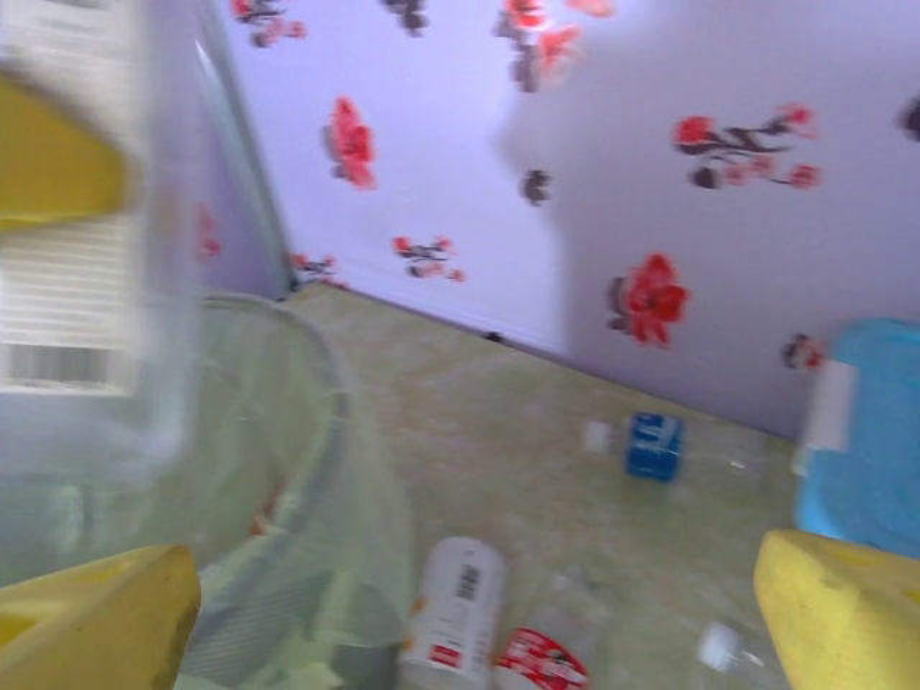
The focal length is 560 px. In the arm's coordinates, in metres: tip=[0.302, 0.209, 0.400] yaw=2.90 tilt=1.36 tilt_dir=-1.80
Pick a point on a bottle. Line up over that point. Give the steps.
Bottle: pixel (554, 653)
Spot straight below the gripper: below the picture
Gap right in the picture ~ 0.029 m
Gap up in the picture ~ 0.130 m
Picture right, in the arm's axes = (cos(yaw), sin(yaw)) = (cos(2.90), sin(2.90)) = (-0.971, 0.239)
Picture up, in the arm's axes = (-sin(yaw), cos(yaw)) = (-0.239, -0.971)
Move = gap right * picture right + gap up * picture up = 0.029 * (-0.971, 0.239) + 0.130 * (-0.239, -0.971) = (-0.059, -0.119) m
Target = tip + move = (0.302, 0.209) + (-0.059, -0.119) = (0.243, 0.090) m
Length of the move = sqrt((-0.059)**2 + (-0.119)**2) = 0.133 m
Lined up before the move (within 0.02 m)? 0.133 >= 0.02, so no
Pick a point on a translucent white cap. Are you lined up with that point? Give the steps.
Translucent white cap: pixel (716, 650)
Spot straight below the gripper: below the picture
Gap right in the picture ~ 0.149 m
Gap up in the picture ~ 0.139 m
Picture right, in the arm's axes = (cos(yaw), sin(yaw)) = (cos(2.90), sin(2.90)) = (-0.971, 0.239)
Picture up, in the arm's axes = (-sin(yaw), cos(yaw)) = (-0.239, -0.971)
Move = gap right * picture right + gap up * picture up = 0.149 * (-0.971, 0.239) + 0.139 * (-0.239, -0.971) = (-0.178, -0.099) m
Target = tip + move = (0.302, 0.209) + (-0.178, -0.099) = (0.124, 0.110) m
Length of the move = sqrt((-0.178)**2 + (-0.099)**2) = 0.204 m
Lined up (within 0.02 m)? 0.204 >= 0.02, so no
